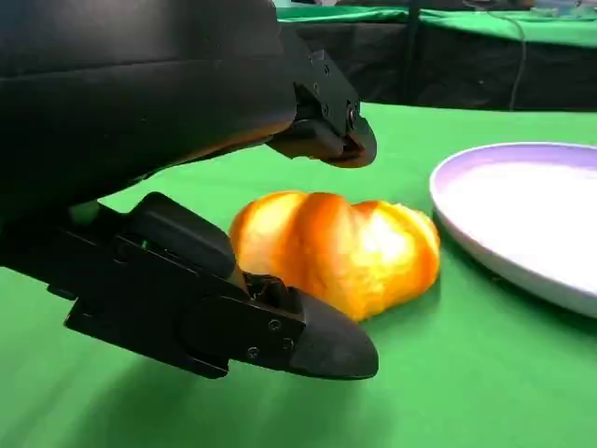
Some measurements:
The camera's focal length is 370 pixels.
[request] Looking at this photo, what's the depth of point (417, 266)? A rough figure will do.
[reply] ~16 centimeters
[request] Tell me the distance from the viewpoint to the plate at (522, 202). A rough figure will do.
[reply] ~26 centimeters
[request] When you look at this photo, can you tell me which of the two, point (370, 203) or point (256, 420), is positioned farther away from the camera that took it?
[reply] point (370, 203)
[request] How much distance separates the camera from the bread at (340, 247)? A rough figure will do.
[reply] ~15 centimeters
[request] If I'm looking through this camera, how far away is point (338, 175)? A rough figure will do.
[reply] ~32 centimeters
[request] Estimate the true distance between point (417, 266) and the bread at (340, 247). A rough figure will do.
[reply] ~4 centimeters
[request] Which is the closer of the two, point (164, 259) or point (403, 290)?
[reply] point (164, 259)
[request] Could you estimate how far point (491, 139) is from the camera? A rough figure will do.
[reply] ~39 centimeters
